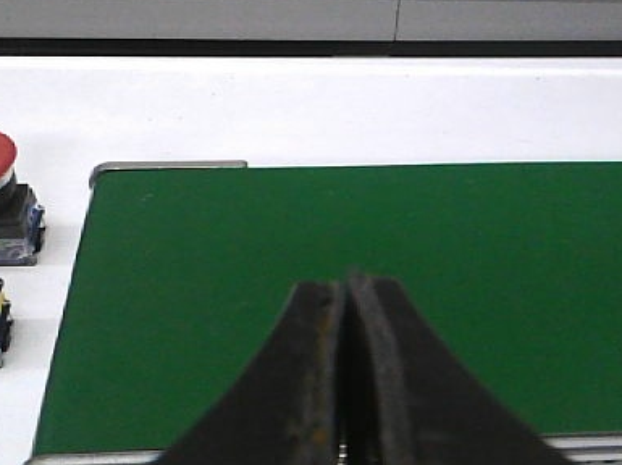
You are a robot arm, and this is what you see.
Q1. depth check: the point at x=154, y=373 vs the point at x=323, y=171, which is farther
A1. the point at x=323, y=171

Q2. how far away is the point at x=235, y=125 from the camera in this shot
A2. 531 millimetres

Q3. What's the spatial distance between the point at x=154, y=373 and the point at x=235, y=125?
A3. 235 millimetres

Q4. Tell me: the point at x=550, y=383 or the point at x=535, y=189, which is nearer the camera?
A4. the point at x=550, y=383

